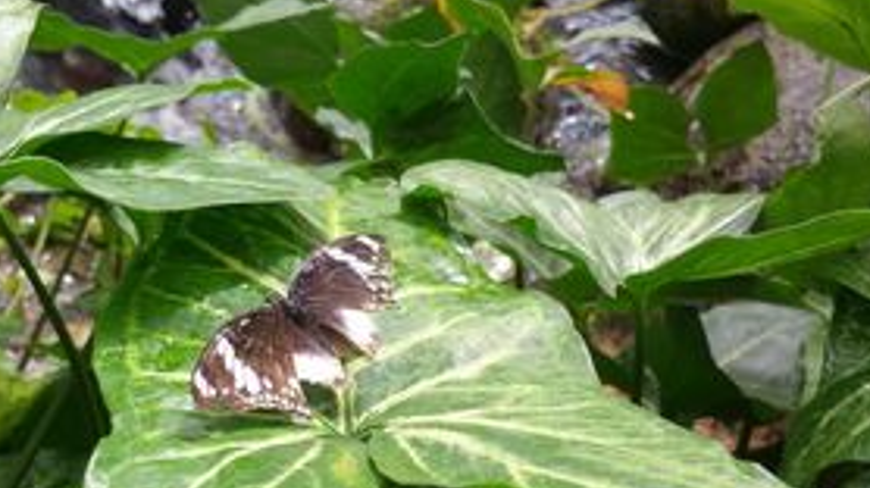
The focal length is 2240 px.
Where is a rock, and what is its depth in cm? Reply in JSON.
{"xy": [793, 114], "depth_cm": 168.3}
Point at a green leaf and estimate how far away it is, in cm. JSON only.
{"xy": [395, 398], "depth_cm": 53.5}
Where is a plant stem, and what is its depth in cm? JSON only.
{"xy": [51, 314], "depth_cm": 64.0}
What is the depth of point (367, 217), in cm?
60.9
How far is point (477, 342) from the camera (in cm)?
55.3
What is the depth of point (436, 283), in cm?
58.2
